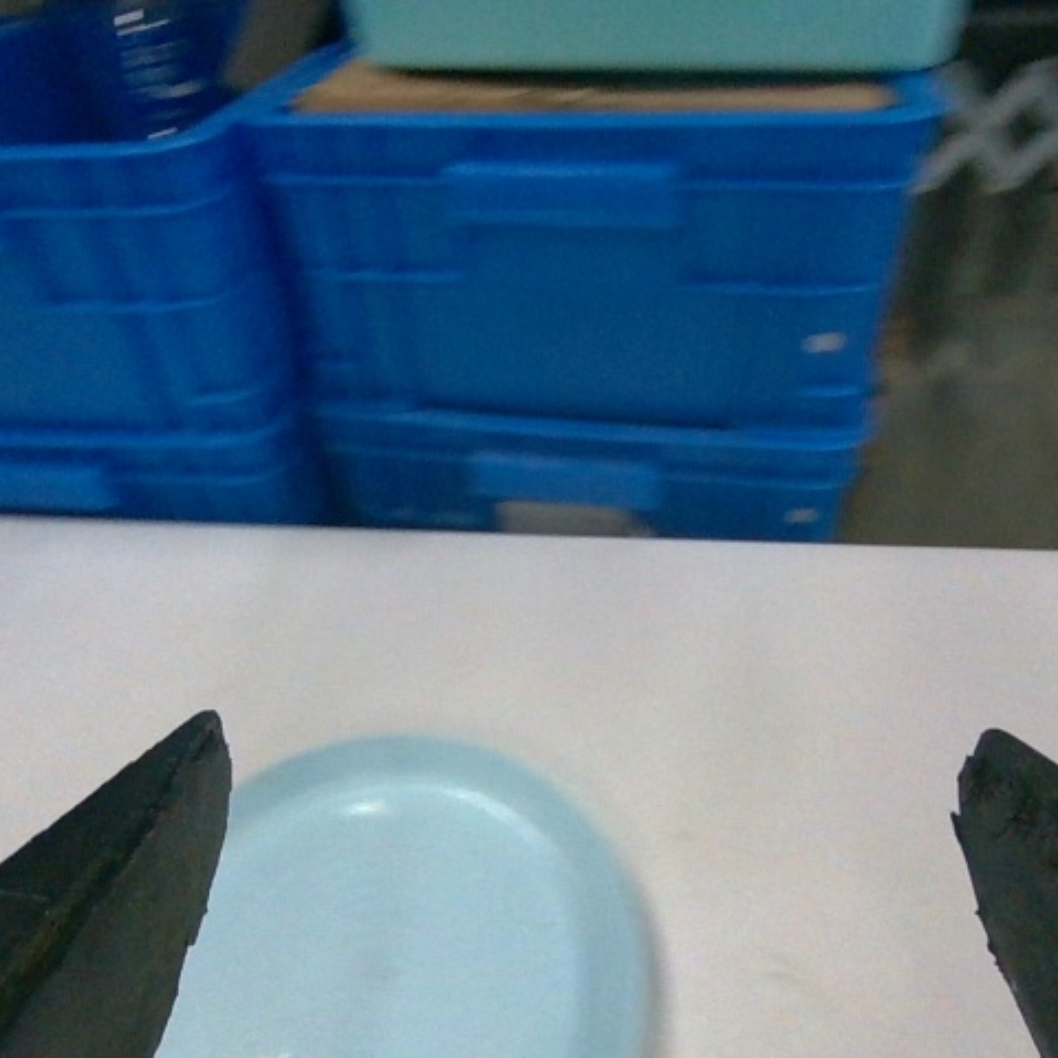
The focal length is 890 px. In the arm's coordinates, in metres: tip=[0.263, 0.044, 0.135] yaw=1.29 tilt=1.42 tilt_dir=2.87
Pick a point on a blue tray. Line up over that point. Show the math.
Blue tray: at (411, 907)
Where the gripper would land: below the picture
Error right in the picture: about -0.068 m
Error up in the picture: about 0.105 m
Picture right, in the arm's axes = (cos(yaw), sin(yaw)) = (cos(1.29), sin(1.29)) = (0.277, 0.961)
Picture up, in the arm's axes = (-sin(yaw), cos(yaw)) = (-0.961, 0.277)
Move = error right * picture right + error up * picture up = -0.068 * (0.277, 0.961) + 0.105 * (-0.961, 0.277) = (-0.120, -0.036) m
Target = tip + move = (0.263, 0.044) + (-0.120, -0.036) = (0.143, 0.008) m
Distance to move = sqrt((-0.120)^2 + (-0.036)^2) = 0.125 m
Lined up to begin with (within 0.02 m)? 0.125 >= 0.02, so no
